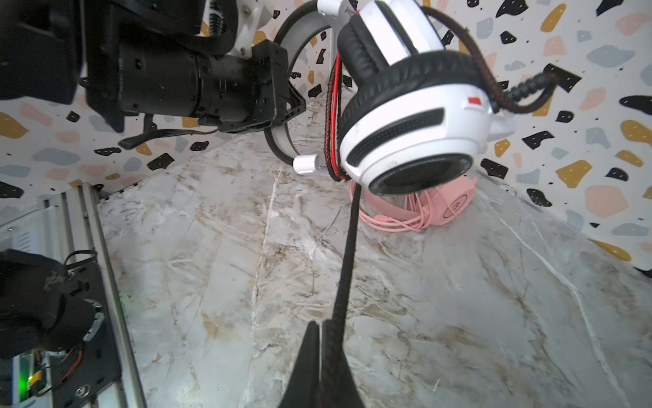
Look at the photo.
Range to the spot at pixel (299,168) in centimeters? A rough figure will do. Return JSON.
Answer: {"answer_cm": 23}
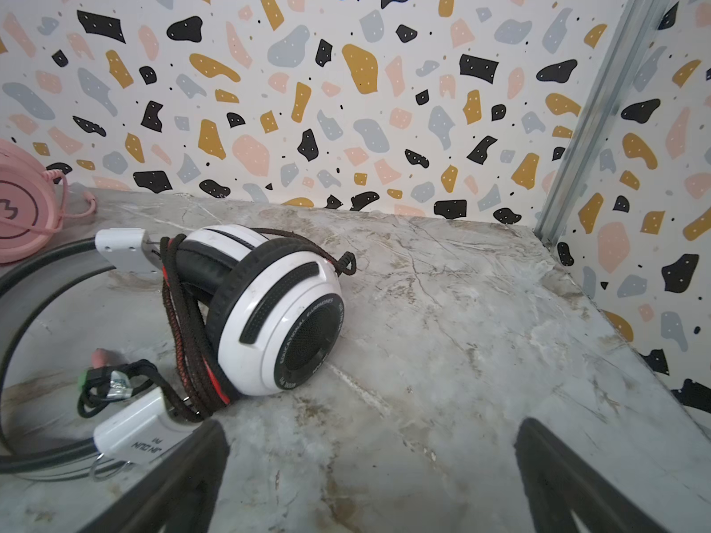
Range to the spot at pixel (110,299) in centimeters? A rough figure will do. Return JSON.
Answer: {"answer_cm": 30}
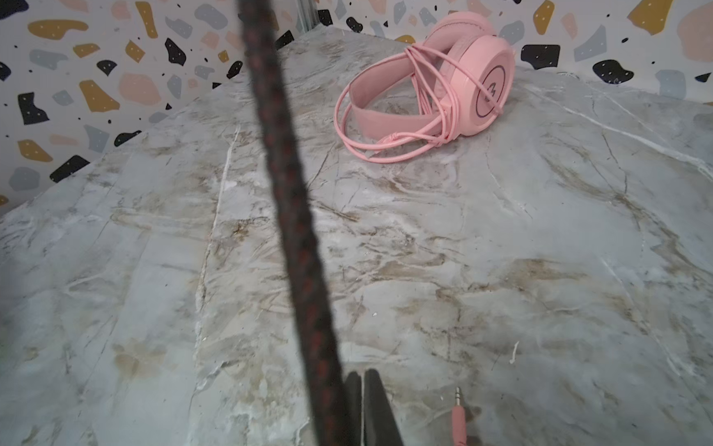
Range to the spot at pixel (663,286) in centimeters? A rough figure will do. Return JSON.
Answer: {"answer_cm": 22}
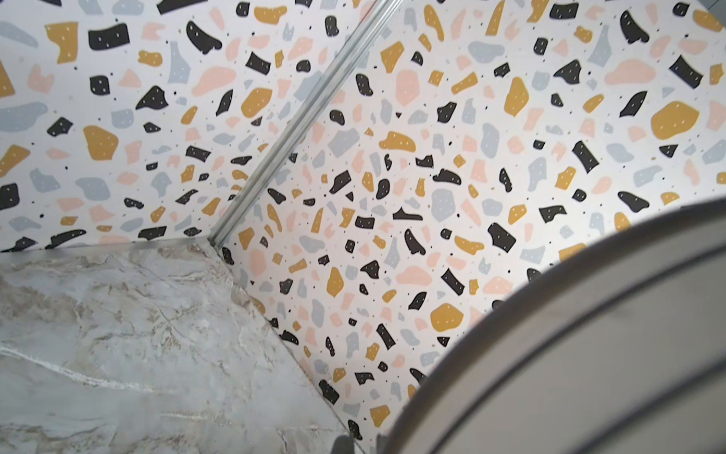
Range to the spot at pixel (587,114) in centimeters? A rough figure will do. Return JSON.
Answer: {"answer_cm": 62}
